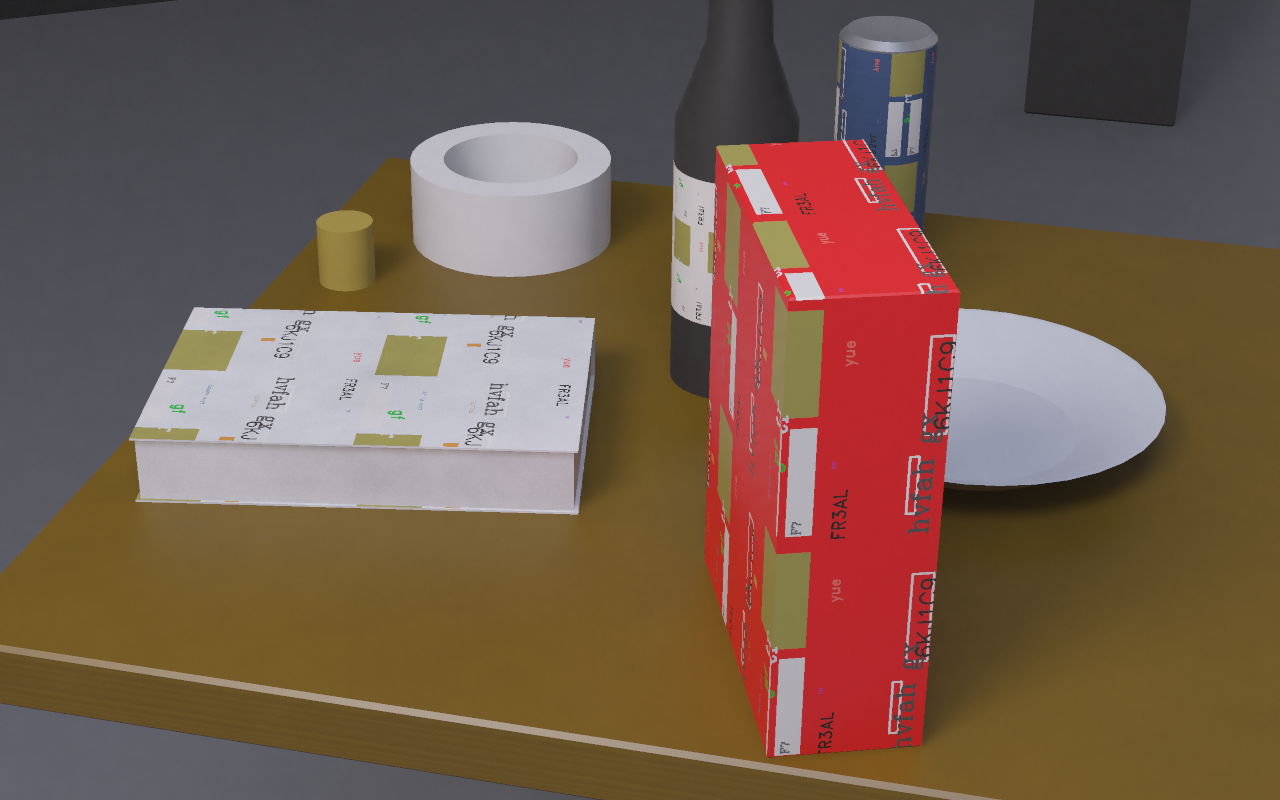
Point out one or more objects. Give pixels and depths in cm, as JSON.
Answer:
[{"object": "book", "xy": [371, 411], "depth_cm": 102.9}, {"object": "box", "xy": [826, 442], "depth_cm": 79.2}]

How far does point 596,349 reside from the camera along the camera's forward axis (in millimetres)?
1162

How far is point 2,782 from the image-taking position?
1959 millimetres

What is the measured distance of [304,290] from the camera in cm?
122.2

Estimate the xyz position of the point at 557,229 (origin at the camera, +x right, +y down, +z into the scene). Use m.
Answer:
(-0.045, -0.094, 1.235)

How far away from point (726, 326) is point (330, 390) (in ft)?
0.786

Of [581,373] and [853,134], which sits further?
[853,134]

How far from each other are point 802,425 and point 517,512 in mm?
257

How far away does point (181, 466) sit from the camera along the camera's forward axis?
1012 millimetres

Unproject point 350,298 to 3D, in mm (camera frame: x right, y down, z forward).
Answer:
(-157, -55, 1214)

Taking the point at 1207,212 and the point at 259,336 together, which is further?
the point at 1207,212

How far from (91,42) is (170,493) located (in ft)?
9.361

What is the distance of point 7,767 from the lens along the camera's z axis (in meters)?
1.978

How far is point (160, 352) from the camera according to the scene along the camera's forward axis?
2703 millimetres

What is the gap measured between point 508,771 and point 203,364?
29.5 cm

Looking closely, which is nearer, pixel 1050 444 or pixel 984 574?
pixel 984 574

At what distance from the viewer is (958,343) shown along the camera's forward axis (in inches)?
44.97

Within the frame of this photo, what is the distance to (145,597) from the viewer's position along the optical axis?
0.949m
